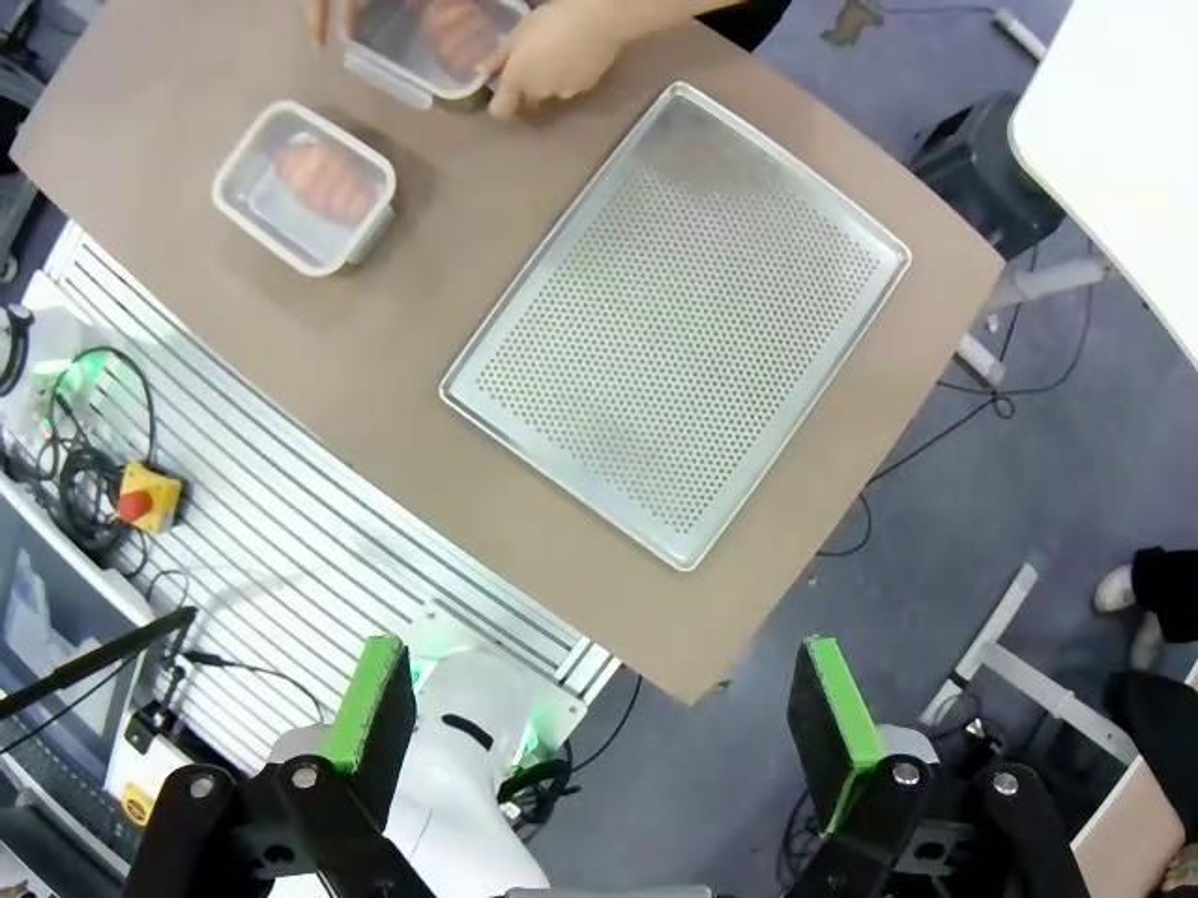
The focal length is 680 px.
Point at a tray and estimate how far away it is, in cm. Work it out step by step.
Location: (676, 320)
Edge pixels: (553, 230), (805, 417)
Span in the image = √((805 - 553)² + (417 - 230)²) = 314 px
Real span ≈ 30.7 cm
Depth = focal length · real span / span in the image = 680 · 30.7 / 314 = 66.5 cm
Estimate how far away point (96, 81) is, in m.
0.624
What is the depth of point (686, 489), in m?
0.659
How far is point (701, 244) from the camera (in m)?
0.641
